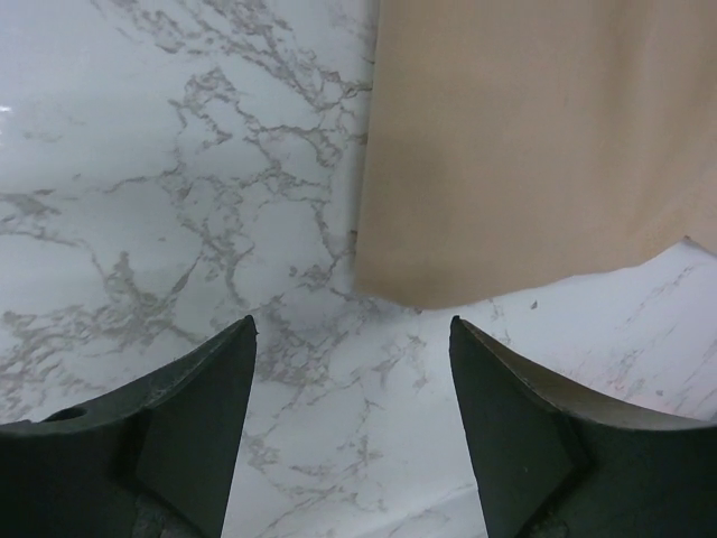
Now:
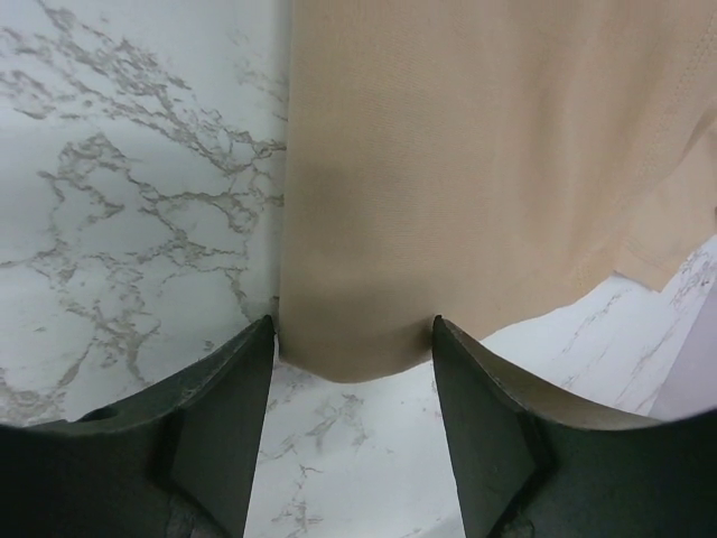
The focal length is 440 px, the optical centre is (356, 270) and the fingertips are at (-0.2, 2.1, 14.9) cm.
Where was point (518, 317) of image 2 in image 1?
[581, 270]
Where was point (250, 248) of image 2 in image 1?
[333, 182]
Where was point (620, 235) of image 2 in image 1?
[695, 198]
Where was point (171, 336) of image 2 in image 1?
[262, 258]
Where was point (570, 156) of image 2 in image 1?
[646, 104]
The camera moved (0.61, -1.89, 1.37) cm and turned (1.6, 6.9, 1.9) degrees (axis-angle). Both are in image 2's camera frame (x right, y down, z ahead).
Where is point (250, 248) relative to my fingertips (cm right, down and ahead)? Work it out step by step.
In image 1: (333, 182)
Lens distortion: small
Corrected for the turn = (333, 182) rotated by (-1.6, -6.9, -1.9) degrees = (277, 195)
Shift in y = 195 - 248 = -53 px
Pixels from centre = 195 - 270 = -75 px
Depth = (focal length · move down - pixels from centre · move ahead) / shift = (440 · (-1.89) - (-75) · 1.37) / (-53) = (-831.6 - (-102.75)) / (-53) = -728.85 / (-53) = 13.8 cm
Right of the camera = (x - centre x) · depth / focal length = (250 - 356) · 13.8 / 440 = -3.3 cm
Down from the camera = (y - centre y) · depth / focal length = (248 - 270) · 13.8 / 440 = -0.7 cm
Offset = (right, down, depth) - fingertips = (-3.3, -0.7, 13.8) - (-0.2, 2.1, 14.9) = (-3.1, -2.8, -1.1) cm
Would closing now pinch that exact spot? no
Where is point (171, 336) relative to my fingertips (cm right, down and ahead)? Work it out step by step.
In image 1: (262, 258)
Lens distortion: small
Corrected for the turn = (262, 258) rotated by (-1.6, -6.9, -1.9) degrees = (205, 274)
Shift in y = 274 - 336 = -62 px
Pixels from centre = 274 - 270 = 4 px
Depth = (focal length · move down - pixels from centre · move ahead) / shift = (440 · (-1.89) - 4 · 1.37) / (-62) = (-831.6 - 5.48) / (-62) = -837.08 / (-62) = 13.5 cm
Right of the camera = (x - centre x) · depth / focal length = (171 - 356) · 13.5 / 440 = -5.7 cm
Down from the camera = (y - centre y) · depth / focal length = (336 - 270) · 13.5 / 440 = 2.0 cm
Offset = (right, down, depth) - fingertips = (-5.7, 2.0, 13.5) - (-0.2, 2.1, 14.9) = (-5.5, -0.1, -1.4) cm
Would closing now pinch that exact spot? no
